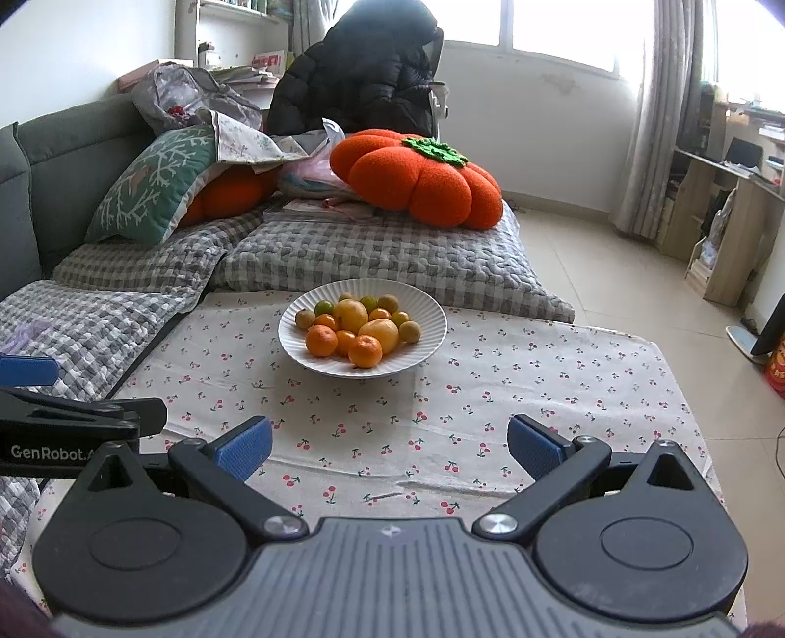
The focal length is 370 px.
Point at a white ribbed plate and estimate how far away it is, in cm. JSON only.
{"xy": [422, 343], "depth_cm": 44.3}
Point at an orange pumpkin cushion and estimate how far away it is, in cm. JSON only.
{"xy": [417, 176], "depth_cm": 60.3}
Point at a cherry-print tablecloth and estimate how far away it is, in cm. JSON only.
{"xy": [515, 393], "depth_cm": 42.5}
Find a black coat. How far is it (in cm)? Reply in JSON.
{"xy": [357, 73], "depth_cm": 110.6}
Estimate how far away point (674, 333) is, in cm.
117.7
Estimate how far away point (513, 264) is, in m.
0.576
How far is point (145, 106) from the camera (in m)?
0.740
